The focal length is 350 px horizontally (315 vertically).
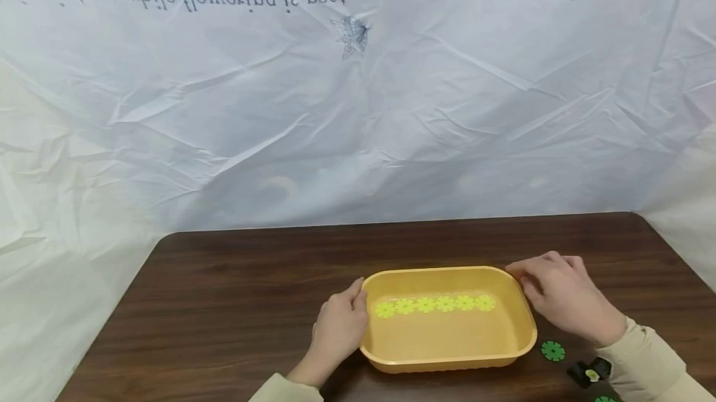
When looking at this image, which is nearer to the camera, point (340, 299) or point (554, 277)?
point (554, 277)

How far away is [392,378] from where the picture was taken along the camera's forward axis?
468 millimetres

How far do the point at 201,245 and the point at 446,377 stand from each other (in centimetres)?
53.3

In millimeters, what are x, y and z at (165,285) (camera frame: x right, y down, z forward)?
(-326, 163, 649)

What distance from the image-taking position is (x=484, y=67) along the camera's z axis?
46.8 cm

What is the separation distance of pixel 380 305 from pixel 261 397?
23.1 cm

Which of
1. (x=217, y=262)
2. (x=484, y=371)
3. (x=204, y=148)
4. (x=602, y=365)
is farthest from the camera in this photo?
(x=217, y=262)

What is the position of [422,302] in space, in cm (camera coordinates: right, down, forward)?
(10.6, 18.6, 55.9)

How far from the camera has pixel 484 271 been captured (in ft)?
1.819

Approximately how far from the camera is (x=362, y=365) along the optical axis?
1.614ft

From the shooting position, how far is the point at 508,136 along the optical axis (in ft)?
1.804

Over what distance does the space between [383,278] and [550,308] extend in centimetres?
26.0

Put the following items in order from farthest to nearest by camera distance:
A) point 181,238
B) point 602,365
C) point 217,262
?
1. point 181,238
2. point 217,262
3. point 602,365

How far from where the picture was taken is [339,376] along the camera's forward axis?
19.03 inches

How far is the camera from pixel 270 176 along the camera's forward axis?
0.648 m

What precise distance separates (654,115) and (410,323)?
0.531 metres

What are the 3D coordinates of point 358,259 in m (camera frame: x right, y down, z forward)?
(0.003, 0.121, 0.657)

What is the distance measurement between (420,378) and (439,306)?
12.8 cm

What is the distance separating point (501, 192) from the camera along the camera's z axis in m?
0.655

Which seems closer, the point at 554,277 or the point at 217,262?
the point at 554,277

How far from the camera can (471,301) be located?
0.551 m

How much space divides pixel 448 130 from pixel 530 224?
13.19 inches

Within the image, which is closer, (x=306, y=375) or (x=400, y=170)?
(x=306, y=375)
